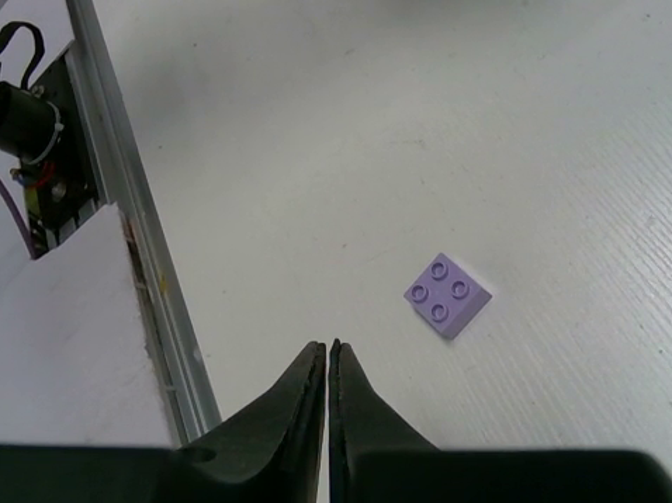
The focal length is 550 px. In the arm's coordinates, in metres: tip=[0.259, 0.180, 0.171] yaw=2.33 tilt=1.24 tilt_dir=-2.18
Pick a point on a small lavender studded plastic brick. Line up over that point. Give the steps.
Small lavender studded plastic brick: pixel (446, 297)
Spot straight below the gripper: (490, 408)
Error right in the picture ≈ -0.014 m
Error up in the picture ≈ 0.056 m
Picture right, in the arm's axes = (cos(yaw), sin(yaw)) = (cos(2.33), sin(2.33)) = (-0.688, 0.725)
Picture up, in the arm's axes = (-sin(yaw), cos(yaw)) = (-0.725, -0.688)
Move = error right * picture right + error up * picture up = -0.014 * (-0.688, 0.725) + 0.056 * (-0.725, -0.688) = (-0.031, -0.049) m
Target = tip + move = (0.259, 0.180) + (-0.031, -0.049) = (0.228, 0.131) m
Distance to move = sqrt((-0.031)^2 + (-0.049)^2) = 0.058 m
Already lined up (within 0.02 m)? 0.058 >= 0.02, so no
